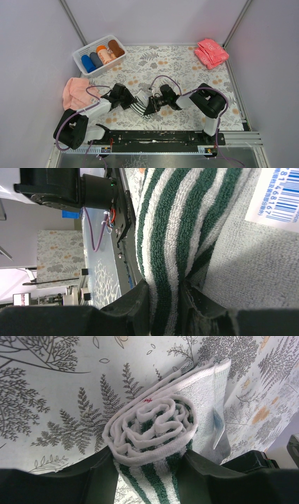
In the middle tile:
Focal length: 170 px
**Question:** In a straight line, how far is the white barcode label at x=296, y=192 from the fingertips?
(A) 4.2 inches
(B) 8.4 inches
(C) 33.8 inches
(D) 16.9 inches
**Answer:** A

